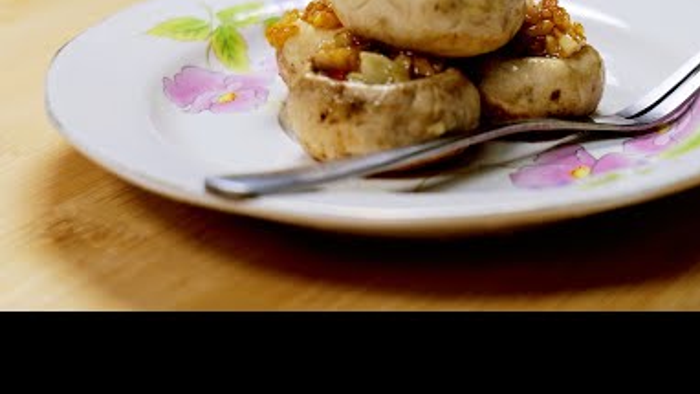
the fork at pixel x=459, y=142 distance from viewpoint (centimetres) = 43.4
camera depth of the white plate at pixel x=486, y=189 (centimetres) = 43.3
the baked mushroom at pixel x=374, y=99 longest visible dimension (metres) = 0.045
